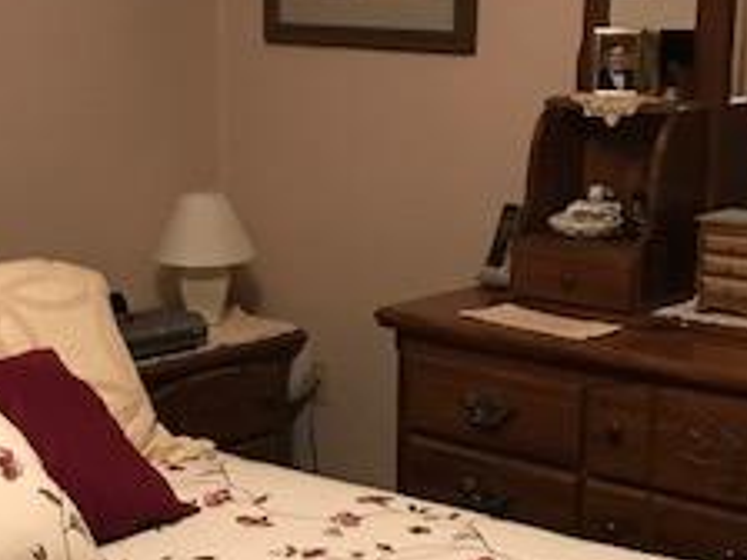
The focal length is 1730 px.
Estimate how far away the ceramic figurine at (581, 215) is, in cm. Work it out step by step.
Edge pixels: (549, 218), (624, 218)
Actual size ≈ 15.7 cm
Apparent size = 624 - 549 = 75 px
Distance from the camera = focal length · actual size / apparent size = 1730 · 15.7 / 75 = 362.1 cm
